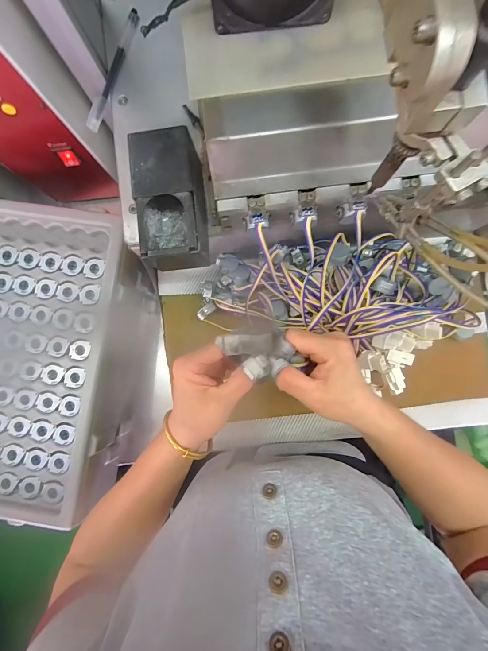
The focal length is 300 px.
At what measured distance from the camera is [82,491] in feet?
1.21

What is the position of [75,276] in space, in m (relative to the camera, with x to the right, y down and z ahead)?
(-0.221, -0.065, 0.392)

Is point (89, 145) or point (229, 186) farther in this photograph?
point (89, 145)

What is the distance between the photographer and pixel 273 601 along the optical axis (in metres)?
0.19

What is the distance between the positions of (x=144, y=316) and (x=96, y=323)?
97 mm

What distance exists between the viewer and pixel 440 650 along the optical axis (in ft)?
0.52

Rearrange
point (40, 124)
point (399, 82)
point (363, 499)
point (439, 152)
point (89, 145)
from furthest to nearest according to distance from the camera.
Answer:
1. point (89, 145)
2. point (40, 124)
3. point (363, 499)
4. point (439, 152)
5. point (399, 82)

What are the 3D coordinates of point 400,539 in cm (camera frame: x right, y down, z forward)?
(10.5, 14.4, 20.1)

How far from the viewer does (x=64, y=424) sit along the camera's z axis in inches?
15.07

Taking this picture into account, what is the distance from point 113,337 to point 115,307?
0.135 ft

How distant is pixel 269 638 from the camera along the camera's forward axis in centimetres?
17.5

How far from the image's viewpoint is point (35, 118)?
0.32 meters

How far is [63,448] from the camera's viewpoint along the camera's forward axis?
1.244ft

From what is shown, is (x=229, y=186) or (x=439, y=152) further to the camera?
(x=229, y=186)

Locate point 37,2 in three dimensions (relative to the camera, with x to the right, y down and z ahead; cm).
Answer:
(-17.5, -27.4, 25.4)

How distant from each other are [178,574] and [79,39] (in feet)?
1.56

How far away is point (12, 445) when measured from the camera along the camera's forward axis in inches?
15.01

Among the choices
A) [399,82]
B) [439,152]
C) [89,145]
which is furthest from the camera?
[89,145]

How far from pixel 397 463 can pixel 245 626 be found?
0.18 m

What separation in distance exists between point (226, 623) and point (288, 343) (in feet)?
0.61

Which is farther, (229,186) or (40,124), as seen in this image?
(40,124)

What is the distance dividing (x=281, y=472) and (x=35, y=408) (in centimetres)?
32.1

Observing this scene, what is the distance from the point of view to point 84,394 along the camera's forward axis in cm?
37.5
